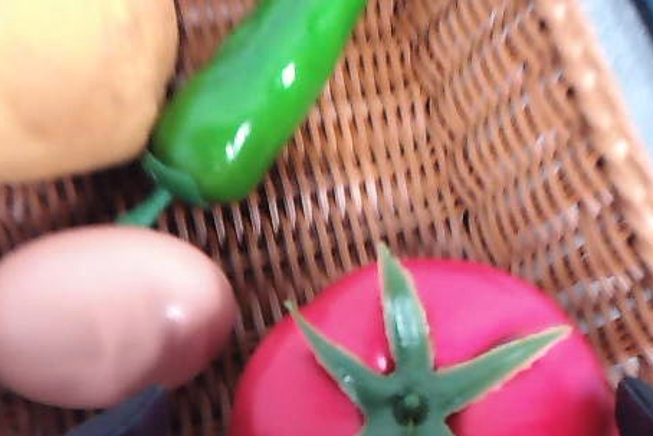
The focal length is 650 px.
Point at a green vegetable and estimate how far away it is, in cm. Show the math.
Pixel: (226, 125)
Edge pixels: (229, 34), (316, 97)
Size in the image = √((316 - 229)² + (97 - 34)²) = 107 px
True size ≈ 3.1 cm
Distance from the camera = focal length · true size / size in the image = 650 · 3.1 / 107 = 18.8 cm
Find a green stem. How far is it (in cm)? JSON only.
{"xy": [145, 213], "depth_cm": 17.9}
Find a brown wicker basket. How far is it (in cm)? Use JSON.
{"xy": [468, 134], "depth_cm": 20.7}
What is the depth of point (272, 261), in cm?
19.9
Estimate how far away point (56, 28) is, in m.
0.154
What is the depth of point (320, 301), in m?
0.138
